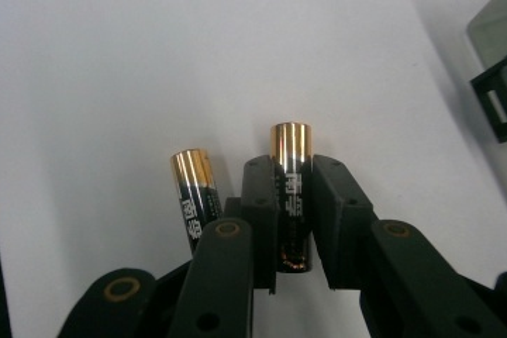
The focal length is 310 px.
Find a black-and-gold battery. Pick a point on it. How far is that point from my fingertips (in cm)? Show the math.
Where the fingertips would meet: pixel (287, 186), depth ≈ 11.2 cm
Black-and-gold battery: pixel (192, 168), depth ≈ 11.1 cm
Ahead = object depth - fingertip depth = 11.1 - 11.2 = -0.1 cm
Right of the fingertips ≈ -3.4 cm
Down from the fingertips ≈ -0.7 cm
Total distance = √(ahead² + right² + down²) = √((-0.1)² + (-3.4)² + (-0.7)²) = 3.5 cm
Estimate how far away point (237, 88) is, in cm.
12.7
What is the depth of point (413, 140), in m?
0.121
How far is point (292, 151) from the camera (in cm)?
9.1
